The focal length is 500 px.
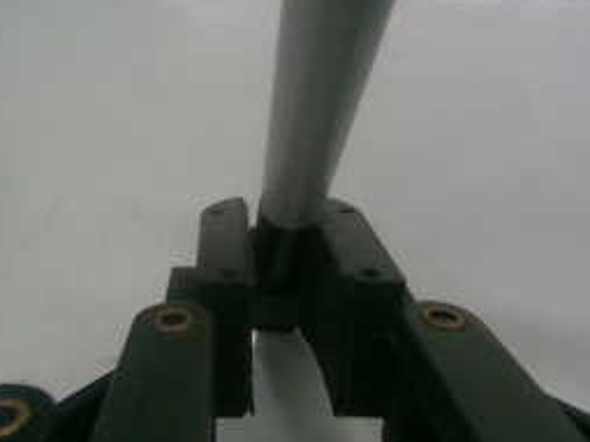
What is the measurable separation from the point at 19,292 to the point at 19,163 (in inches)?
2.18

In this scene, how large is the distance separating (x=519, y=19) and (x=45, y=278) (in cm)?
21.7

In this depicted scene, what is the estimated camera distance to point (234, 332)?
79 millimetres

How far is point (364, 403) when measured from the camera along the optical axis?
0.269 feet

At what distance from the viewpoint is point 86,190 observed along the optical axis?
6.87 inches

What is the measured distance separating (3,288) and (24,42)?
0.405 ft

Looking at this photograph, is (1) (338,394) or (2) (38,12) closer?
(1) (338,394)

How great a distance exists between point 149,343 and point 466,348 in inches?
1.64

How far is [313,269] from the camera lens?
97 mm

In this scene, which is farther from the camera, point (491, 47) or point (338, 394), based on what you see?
point (491, 47)

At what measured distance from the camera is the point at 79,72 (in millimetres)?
205

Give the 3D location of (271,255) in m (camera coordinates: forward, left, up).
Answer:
(0.103, 0.005, -0.007)

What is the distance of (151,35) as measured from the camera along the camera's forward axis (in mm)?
215

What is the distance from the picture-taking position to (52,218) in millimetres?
168

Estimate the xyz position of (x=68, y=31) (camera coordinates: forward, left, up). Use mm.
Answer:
(218, 104, 87)

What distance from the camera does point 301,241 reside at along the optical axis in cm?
10.0

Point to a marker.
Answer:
[327,75]

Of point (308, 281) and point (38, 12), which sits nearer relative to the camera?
point (308, 281)
